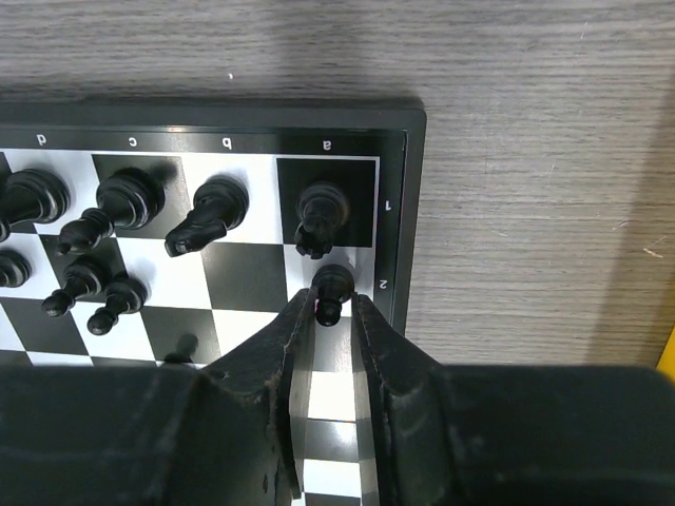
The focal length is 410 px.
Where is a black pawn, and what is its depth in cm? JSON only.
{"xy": [333, 283], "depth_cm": 14.8}
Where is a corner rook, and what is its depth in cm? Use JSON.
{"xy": [323, 206], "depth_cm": 12.7}
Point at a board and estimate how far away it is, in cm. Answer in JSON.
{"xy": [413, 211], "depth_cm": 13.8}
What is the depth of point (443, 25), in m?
0.123
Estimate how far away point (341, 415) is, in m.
0.193
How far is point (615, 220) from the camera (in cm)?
14.9
